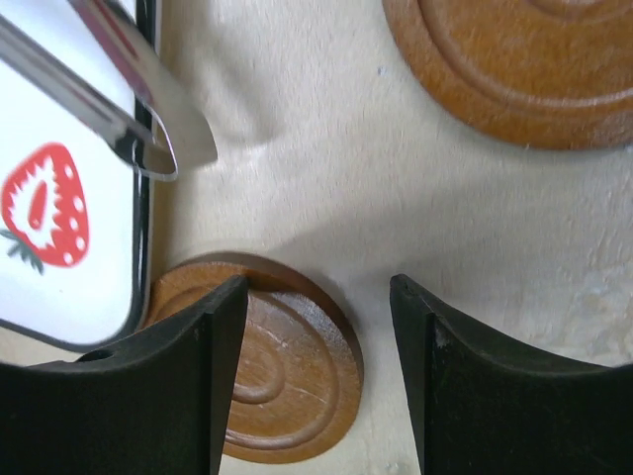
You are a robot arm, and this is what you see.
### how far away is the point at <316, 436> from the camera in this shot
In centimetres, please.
16.5 cm

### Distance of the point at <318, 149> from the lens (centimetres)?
12.2 cm

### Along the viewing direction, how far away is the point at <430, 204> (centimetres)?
12.3 cm

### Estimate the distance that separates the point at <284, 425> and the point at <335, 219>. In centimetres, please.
9.8 cm

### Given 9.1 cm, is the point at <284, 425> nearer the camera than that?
no

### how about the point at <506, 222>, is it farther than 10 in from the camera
no

